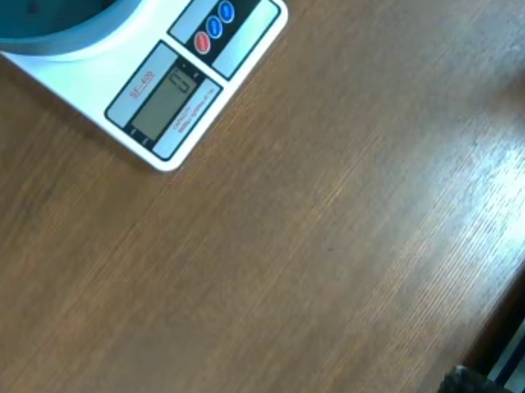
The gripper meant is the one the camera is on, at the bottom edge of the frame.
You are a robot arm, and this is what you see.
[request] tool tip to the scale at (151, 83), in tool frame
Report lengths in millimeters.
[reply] 45 left / 3 up / 279 forward
